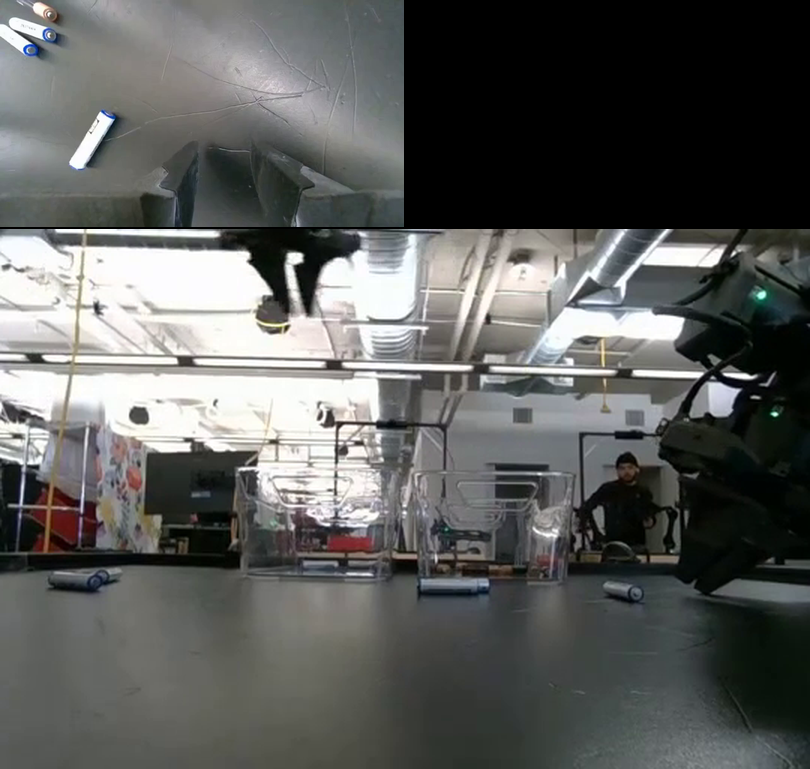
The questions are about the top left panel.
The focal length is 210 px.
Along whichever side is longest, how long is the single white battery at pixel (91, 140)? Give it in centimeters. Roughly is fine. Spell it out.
Four centimetres.
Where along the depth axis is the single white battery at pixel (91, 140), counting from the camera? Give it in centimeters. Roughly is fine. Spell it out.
Thirteen centimetres.
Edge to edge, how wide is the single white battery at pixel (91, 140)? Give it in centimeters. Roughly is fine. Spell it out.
One centimetre.
